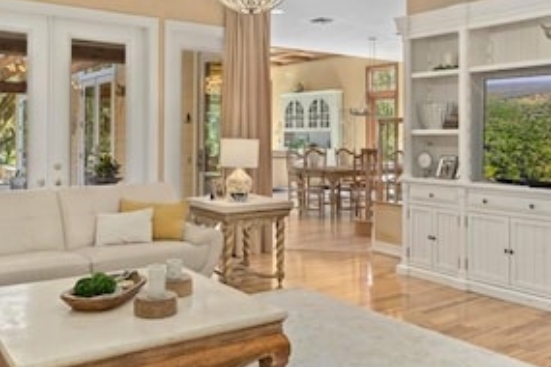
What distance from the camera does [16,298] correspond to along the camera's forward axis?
2888mm

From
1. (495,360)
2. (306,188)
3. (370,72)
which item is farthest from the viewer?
(370,72)

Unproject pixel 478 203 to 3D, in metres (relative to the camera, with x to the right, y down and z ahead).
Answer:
(1.64, 0.15, 4.90)

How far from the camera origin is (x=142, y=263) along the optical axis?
160 inches

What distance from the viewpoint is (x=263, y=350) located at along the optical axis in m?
2.72

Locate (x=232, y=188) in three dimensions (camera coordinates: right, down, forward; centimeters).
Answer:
(-37, 3, 521)

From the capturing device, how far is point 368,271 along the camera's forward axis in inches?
221

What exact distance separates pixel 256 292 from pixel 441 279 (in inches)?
62.3

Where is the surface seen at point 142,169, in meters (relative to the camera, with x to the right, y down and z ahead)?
(-1.27, -0.15, 5.63)

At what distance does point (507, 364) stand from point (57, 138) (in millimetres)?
3867

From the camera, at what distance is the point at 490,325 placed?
13.5 ft

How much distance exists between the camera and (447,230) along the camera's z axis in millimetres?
5143

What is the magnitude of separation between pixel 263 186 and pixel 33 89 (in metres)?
2.47

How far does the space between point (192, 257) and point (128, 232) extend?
0.50 metres

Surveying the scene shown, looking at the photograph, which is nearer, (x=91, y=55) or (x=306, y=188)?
(x=91, y=55)

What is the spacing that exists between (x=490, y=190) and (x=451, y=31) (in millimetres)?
1404

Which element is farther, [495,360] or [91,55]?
[91,55]

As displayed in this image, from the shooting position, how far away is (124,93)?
18.2 ft

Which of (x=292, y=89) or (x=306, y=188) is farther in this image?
(x=292, y=89)

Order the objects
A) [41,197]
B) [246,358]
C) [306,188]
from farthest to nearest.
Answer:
[306,188] → [41,197] → [246,358]

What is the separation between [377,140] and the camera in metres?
11.8

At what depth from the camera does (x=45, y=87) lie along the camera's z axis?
5.04 metres

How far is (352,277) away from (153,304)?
3013 millimetres
